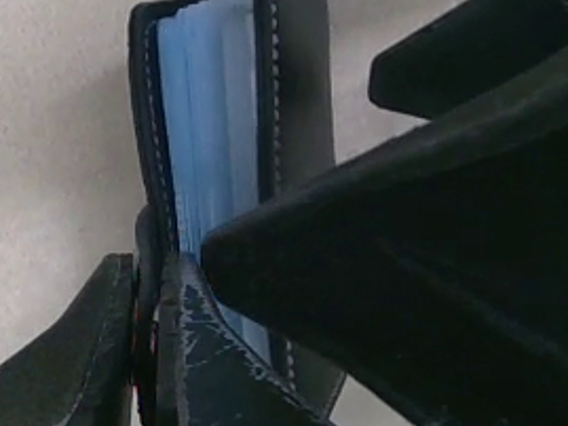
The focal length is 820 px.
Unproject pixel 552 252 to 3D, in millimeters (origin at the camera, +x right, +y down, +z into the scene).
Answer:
(32, 5, 105)

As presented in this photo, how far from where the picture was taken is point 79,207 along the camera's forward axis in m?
0.212

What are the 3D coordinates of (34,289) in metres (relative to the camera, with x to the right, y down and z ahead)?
(-0.065, 0.020, 0.212)

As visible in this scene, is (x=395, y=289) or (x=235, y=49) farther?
(x=235, y=49)

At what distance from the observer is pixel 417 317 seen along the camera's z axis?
0.392ft

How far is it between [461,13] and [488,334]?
9.4cm

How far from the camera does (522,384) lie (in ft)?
0.373

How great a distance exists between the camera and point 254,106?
159 millimetres

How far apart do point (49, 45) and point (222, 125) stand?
0.065 m

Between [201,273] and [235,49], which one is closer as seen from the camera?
[201,273]

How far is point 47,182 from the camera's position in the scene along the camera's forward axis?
207mm

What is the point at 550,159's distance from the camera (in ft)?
0.323

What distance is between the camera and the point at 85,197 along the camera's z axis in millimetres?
213

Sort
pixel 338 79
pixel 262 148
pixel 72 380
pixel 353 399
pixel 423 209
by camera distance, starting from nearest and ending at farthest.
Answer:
pixel 72 380, pixel 423 209, pixel 262 148, pixel 338 79, pixel 353 399

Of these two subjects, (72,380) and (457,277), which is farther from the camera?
(457,277)

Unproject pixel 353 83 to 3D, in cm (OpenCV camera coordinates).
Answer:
(2.0, -3.8, 24.0)

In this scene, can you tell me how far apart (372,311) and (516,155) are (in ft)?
0.114

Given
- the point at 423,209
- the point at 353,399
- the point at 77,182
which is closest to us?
the point at 423,209

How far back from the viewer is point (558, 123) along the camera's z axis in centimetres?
9.4

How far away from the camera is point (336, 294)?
12.6 cm

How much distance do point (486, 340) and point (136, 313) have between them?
1.85 inches

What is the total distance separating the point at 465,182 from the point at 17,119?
0.431 ft
